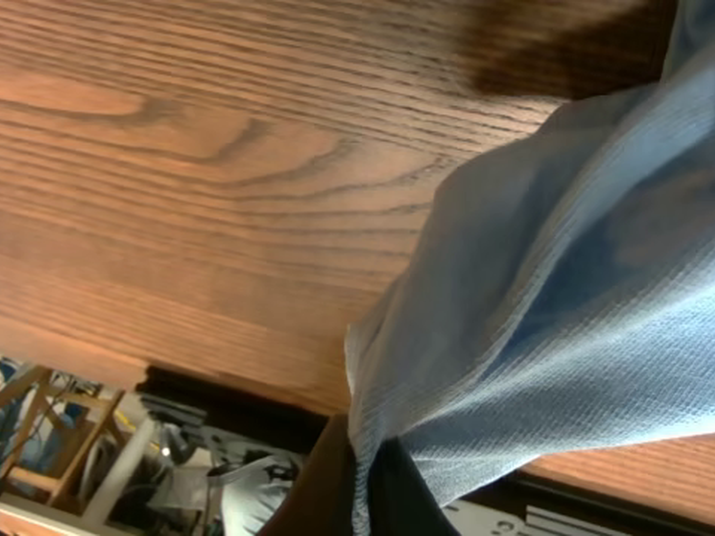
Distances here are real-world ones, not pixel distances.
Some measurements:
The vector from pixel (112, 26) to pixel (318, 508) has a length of 15.3 centimeters.
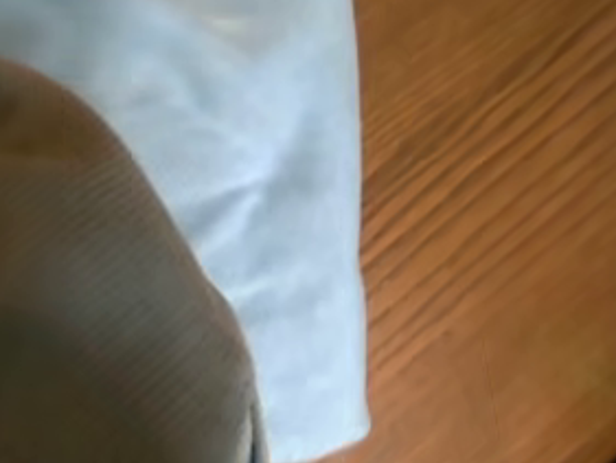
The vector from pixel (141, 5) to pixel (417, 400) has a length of 18.6 centimeters.
